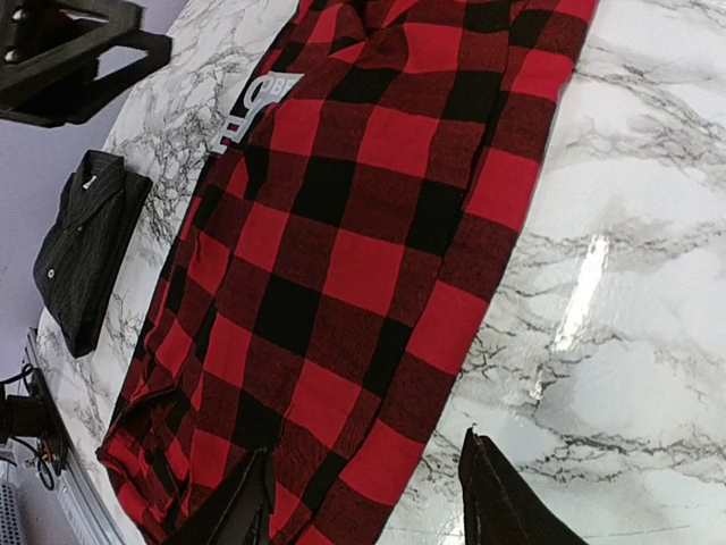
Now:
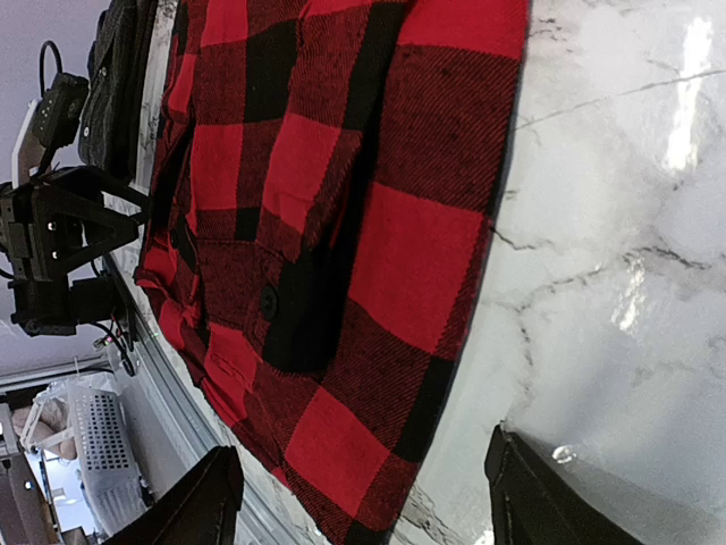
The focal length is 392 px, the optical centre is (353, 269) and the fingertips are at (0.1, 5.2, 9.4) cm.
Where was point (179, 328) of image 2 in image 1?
[141, 512]
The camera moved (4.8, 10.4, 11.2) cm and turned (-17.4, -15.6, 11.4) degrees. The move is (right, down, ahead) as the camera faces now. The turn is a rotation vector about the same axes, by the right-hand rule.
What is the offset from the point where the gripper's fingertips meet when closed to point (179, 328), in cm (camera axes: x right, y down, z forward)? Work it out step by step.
Match in image 1: (141, 512)
Lens distortion: too large to triangulate
Estimated depth ≈ 23.5 cm
Right of the camera ≈ -11.3 cm
Down from the camera ≈ 3.9 cm
From the fingertips = (right, down, depth) − fingertips = (-11.3, 3.9, 23.5) − (0.1, 5.2, 9.4) = (-11.4, -1.3, 14.1) cm
Would the fingertips close on that exact spot? no
